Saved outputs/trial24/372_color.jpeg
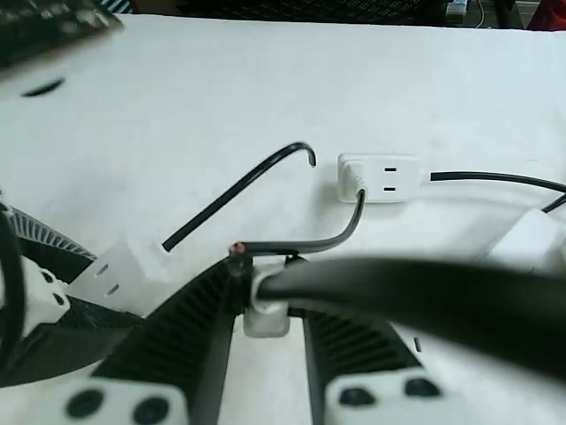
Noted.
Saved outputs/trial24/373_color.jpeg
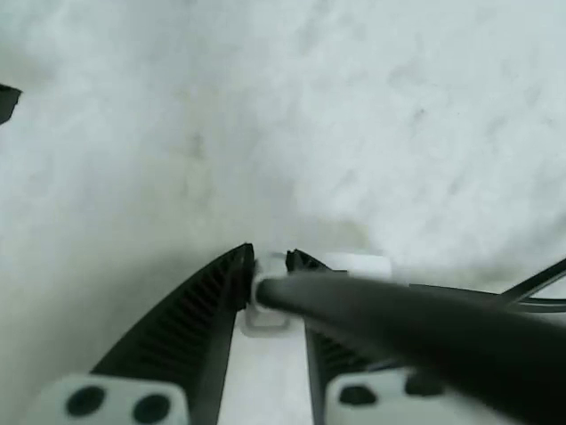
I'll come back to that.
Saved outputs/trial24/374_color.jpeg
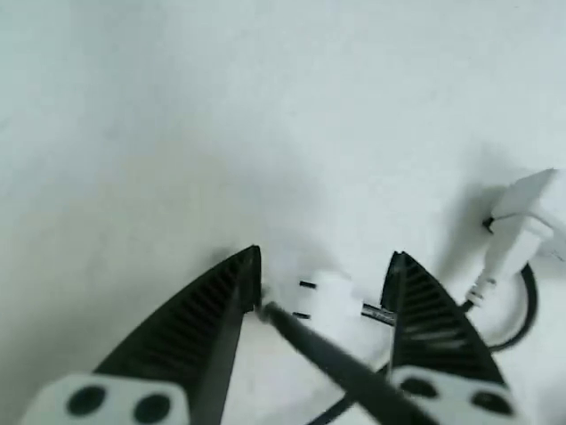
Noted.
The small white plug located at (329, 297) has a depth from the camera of 6.9 inches.
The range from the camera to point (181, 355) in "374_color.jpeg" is 3.4 inches.
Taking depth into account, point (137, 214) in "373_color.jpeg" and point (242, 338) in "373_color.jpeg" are 2.5 inches apart.
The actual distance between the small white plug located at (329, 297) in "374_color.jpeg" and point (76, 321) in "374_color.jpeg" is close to 4.2 inches.
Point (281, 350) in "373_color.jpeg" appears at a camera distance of 6.0 inches.
